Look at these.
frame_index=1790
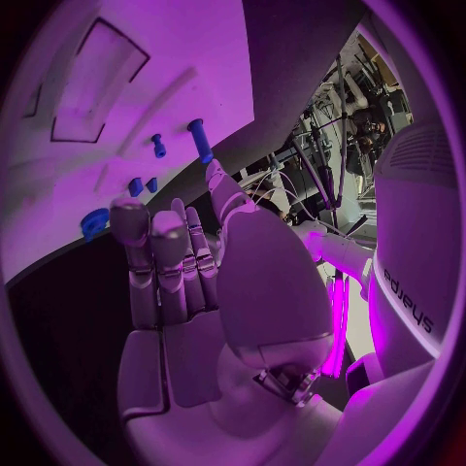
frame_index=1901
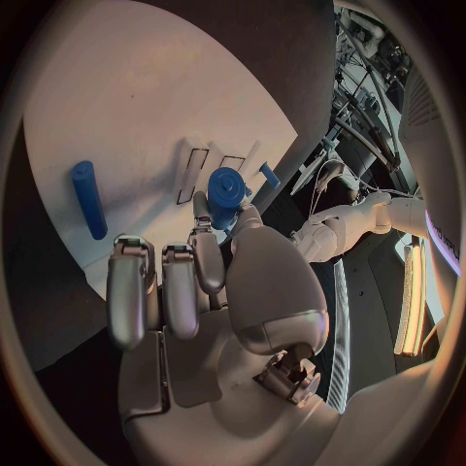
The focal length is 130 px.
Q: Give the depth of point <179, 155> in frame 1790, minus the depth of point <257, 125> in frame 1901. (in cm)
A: 5.5cm.
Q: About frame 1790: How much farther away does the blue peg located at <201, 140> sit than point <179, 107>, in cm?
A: Around 3.3cm.
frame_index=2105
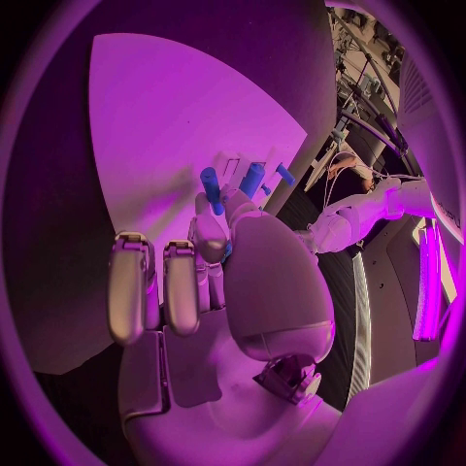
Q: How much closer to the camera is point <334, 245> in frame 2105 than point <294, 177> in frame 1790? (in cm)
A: 98.3cm.
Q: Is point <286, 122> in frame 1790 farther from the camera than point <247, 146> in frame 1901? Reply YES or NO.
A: YES.
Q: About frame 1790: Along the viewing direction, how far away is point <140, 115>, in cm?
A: Around 8.5cm.
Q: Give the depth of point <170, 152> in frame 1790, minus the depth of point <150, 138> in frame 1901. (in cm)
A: 9.9cm.
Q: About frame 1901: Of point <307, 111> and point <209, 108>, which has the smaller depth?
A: Point <209, 108>.
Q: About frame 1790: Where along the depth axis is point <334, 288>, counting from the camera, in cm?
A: Around 48.8cm.
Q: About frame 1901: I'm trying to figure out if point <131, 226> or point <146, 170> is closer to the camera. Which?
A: Point <146, 170>.
